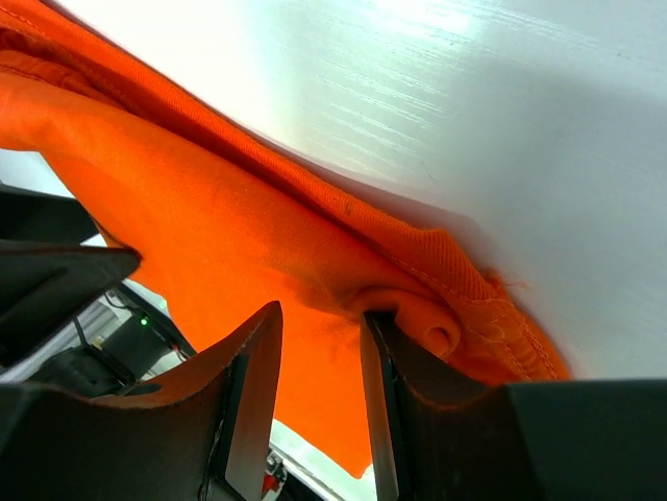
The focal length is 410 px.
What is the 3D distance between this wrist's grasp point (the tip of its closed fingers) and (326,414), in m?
0.097

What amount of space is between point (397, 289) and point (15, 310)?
192 mm

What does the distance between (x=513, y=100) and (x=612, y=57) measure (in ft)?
0.053

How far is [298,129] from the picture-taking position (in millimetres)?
114

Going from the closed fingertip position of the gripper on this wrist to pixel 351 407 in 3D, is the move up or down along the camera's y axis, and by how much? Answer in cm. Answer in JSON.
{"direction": "down", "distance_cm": 5.4}

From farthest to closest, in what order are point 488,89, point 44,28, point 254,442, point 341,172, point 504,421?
point 44,28
point 341,172
point 254,442
point 488,89
point 504,421

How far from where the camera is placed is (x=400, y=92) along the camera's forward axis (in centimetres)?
8.6

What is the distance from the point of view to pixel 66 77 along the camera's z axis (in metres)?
0.157

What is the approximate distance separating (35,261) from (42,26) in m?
0.106

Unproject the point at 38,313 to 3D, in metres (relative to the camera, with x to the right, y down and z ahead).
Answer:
(-0.151, 0.030, 0.207)

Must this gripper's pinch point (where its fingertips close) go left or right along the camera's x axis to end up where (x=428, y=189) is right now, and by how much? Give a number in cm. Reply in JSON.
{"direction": "right", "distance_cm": 2.8}

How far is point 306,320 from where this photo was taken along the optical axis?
0.170 metres

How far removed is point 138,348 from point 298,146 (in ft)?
1.457

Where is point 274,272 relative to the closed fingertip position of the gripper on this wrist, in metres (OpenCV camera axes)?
(-0.018, -0.012, 0.007)

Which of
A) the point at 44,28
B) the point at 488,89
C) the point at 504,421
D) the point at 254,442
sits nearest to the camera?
the point at 504,421

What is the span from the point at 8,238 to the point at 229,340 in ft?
0.782

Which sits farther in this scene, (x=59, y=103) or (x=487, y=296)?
(x=59, y=103)

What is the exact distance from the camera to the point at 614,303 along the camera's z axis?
9.1cm

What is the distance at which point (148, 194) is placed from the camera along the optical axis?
0.137 metres

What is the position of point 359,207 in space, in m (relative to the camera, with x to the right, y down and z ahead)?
(0.006, -0.013, 0.112)

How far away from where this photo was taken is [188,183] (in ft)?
0.426

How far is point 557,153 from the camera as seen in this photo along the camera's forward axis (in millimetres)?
76

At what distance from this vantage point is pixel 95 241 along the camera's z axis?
327 mm

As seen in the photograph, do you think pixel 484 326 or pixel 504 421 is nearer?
pixel 504 421

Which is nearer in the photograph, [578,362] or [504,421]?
[504,421]

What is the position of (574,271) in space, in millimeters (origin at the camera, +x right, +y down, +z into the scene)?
(54, 4, 92)

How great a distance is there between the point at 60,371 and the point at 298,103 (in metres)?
0.454
